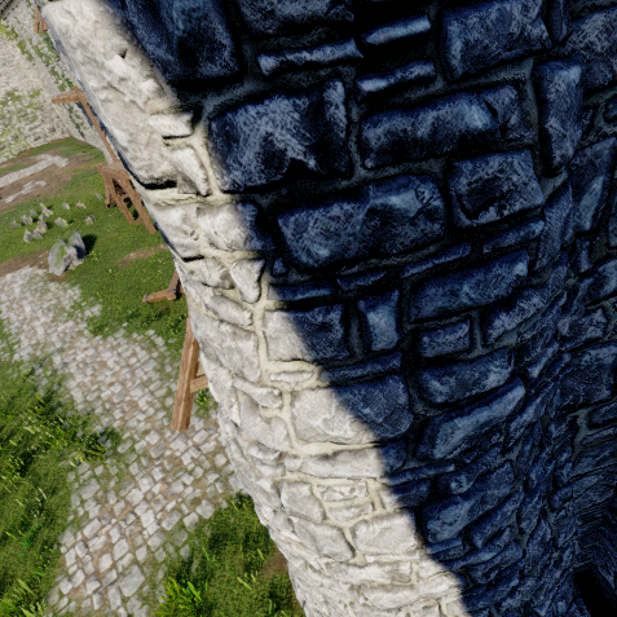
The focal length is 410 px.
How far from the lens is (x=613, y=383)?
3.49m

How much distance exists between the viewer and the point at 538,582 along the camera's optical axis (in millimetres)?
4223

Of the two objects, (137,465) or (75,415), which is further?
(75,415)

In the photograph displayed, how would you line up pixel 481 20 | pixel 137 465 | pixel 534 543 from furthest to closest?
pixel 137 465 > pixel 534 543 > pixel 481 20

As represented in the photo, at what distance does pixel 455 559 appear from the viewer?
3.29 metres

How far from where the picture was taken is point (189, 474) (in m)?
9.33

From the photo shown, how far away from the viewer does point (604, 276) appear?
2750 mm

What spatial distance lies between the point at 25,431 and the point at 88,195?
67.9 ft

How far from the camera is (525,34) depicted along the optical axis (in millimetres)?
1646

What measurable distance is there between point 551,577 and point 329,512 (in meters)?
3.15

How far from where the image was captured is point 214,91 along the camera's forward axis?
160cm

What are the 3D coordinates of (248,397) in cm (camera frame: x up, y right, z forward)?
(-57, -38, 268)

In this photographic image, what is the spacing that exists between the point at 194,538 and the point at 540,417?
728 cm

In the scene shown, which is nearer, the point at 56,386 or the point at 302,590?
the point at 302,590

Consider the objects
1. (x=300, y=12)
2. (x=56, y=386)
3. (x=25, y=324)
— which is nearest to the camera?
(x=300, y=12)

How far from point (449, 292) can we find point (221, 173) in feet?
4.02

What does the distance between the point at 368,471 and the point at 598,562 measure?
529cm

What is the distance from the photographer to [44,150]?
1806 inches

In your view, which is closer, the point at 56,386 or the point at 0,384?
the point at 56,386

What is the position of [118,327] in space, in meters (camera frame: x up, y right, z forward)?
(-0.69, -6.82, 15.05)

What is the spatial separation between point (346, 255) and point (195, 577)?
7.93m

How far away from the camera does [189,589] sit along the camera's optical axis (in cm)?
744

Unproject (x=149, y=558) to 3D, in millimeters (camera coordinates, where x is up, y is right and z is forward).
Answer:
(-4788, -3046, 8087)
